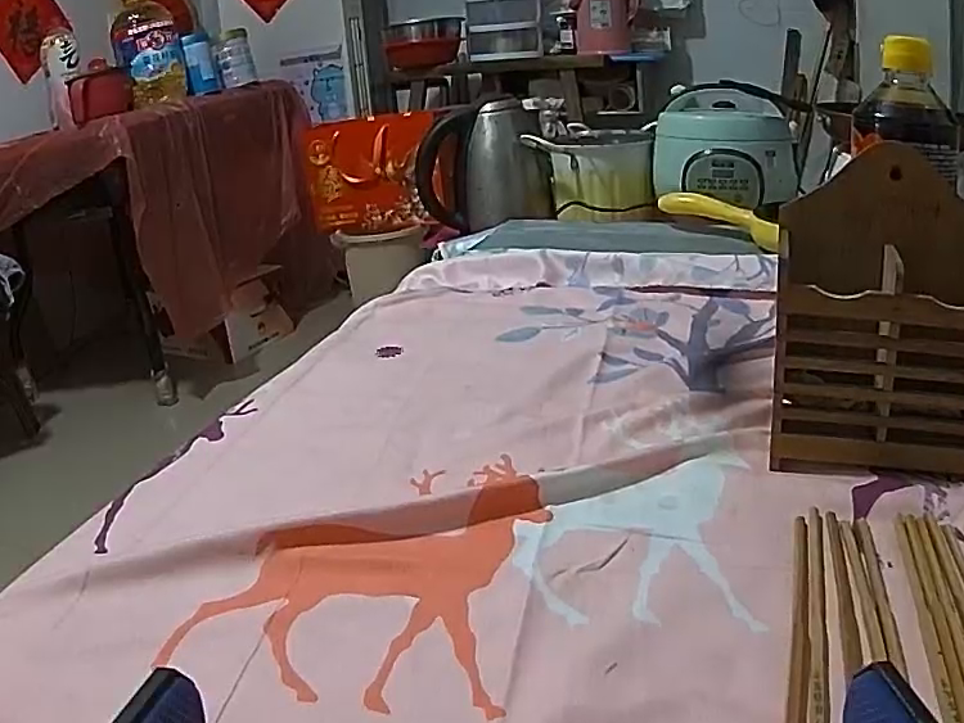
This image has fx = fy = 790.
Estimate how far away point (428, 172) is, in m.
1.165
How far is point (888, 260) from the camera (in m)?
0.429
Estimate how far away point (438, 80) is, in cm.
224.6
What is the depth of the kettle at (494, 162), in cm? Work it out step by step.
True size ≈ 19.7 cm
Opposite edges: (415, 176), (540, 155)
Size in the image = √((540 - 415)² + (176 - 155)²) = 127 px
Distance from the camera = focal length × true size / size in the image = 790 × 19.7 / 127 = 122.5 cm
